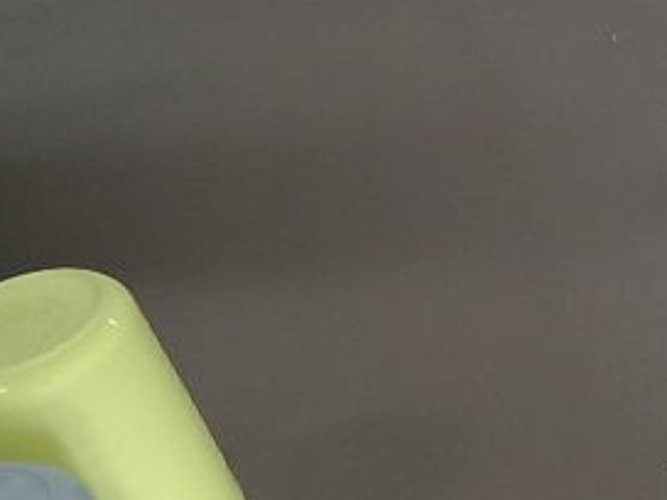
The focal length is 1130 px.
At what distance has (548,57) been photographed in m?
0.704

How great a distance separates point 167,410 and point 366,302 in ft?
0.788

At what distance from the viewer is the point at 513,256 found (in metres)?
0.552

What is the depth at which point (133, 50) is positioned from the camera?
2.556ft

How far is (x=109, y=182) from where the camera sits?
65.3 centimetres

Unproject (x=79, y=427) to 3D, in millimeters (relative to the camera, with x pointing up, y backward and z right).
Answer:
(-44, -285, -62)

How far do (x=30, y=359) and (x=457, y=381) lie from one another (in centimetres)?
24.2

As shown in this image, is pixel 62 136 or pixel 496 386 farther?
pixel 62 136

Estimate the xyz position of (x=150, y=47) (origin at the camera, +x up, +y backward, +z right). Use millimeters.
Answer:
(133, -776, -119)

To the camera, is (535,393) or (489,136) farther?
(489,136)

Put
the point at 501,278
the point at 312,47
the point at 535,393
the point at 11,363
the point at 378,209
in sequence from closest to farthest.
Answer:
the point at 11,363 < the point at 535,393 < the point at 501,278 < the point at 378,209 < the point at 312,47

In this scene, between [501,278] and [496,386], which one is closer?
[496,386]

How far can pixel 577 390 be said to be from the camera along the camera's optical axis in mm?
474

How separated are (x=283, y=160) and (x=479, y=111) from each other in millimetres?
118

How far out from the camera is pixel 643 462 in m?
0.437

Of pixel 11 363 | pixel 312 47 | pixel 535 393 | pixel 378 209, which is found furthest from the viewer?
pixel 312 47

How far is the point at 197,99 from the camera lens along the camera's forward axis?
28.13 inches

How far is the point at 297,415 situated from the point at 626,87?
30.8 cm

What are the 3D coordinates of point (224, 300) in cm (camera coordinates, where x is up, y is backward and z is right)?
(-2.5, -55.6, -5.2)

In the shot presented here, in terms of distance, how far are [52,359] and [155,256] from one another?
308 mm

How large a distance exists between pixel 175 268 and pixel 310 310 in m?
0.081

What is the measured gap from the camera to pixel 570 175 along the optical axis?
1.970 ft

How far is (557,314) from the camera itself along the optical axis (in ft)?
1.688
